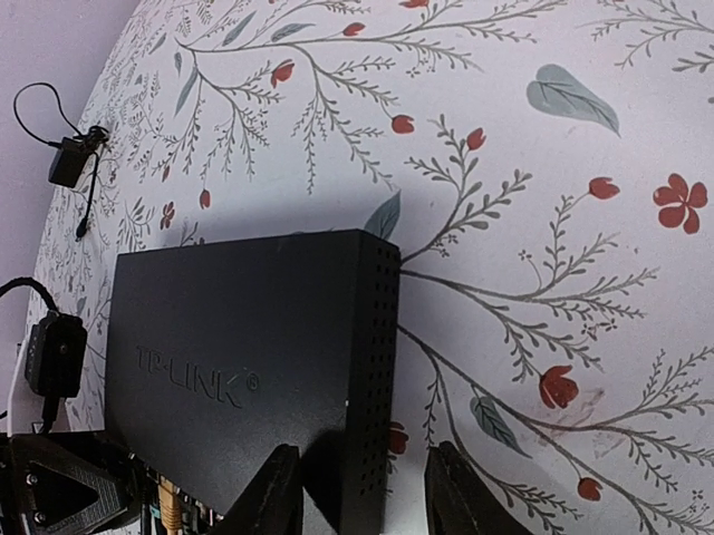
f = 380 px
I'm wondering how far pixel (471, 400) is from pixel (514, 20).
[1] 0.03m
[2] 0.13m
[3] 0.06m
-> 2
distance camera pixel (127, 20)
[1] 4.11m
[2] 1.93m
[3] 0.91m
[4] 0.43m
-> 4
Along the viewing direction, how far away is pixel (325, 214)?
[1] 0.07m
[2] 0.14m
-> 2
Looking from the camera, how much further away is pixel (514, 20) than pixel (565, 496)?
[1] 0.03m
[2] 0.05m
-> 1
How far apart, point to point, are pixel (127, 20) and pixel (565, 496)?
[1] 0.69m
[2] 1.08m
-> 1
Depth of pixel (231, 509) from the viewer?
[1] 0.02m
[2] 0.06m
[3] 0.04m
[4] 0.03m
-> 2
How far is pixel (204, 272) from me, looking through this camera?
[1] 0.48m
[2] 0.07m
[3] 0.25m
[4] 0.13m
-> 4
